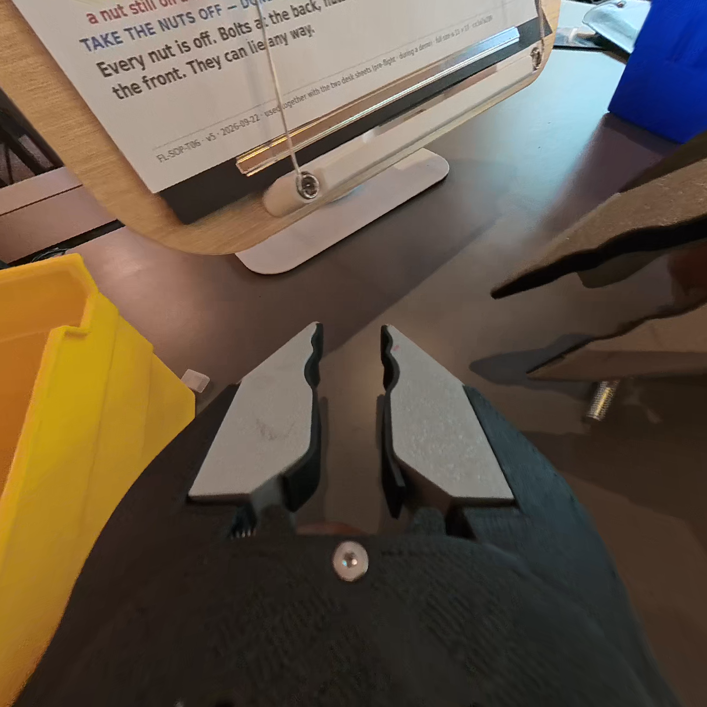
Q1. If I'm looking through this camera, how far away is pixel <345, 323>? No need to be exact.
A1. 21 cm.

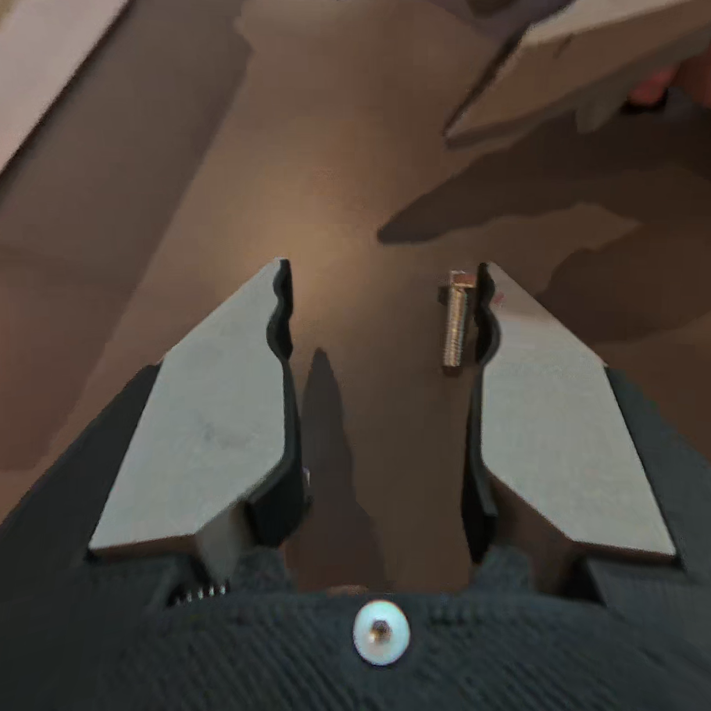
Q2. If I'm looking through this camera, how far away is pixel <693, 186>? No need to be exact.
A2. 20 cm.

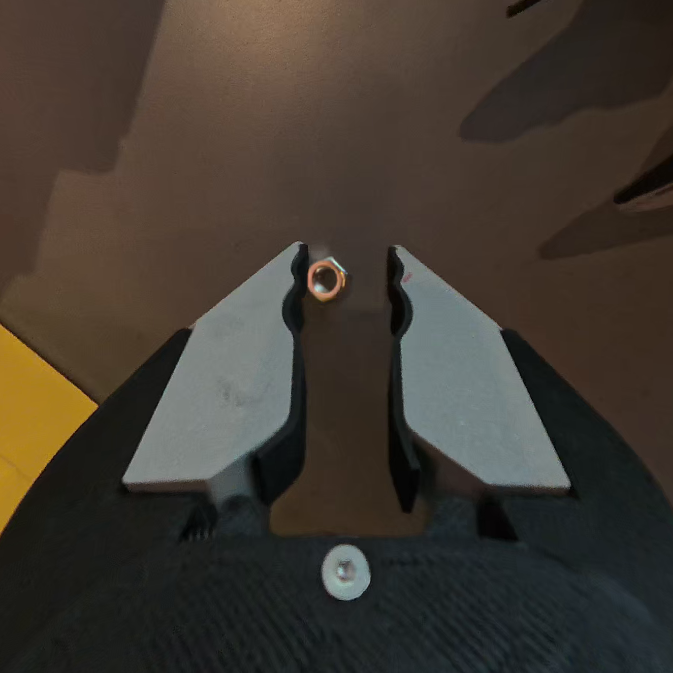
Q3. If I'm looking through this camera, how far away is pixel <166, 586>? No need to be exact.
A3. 5 cm.

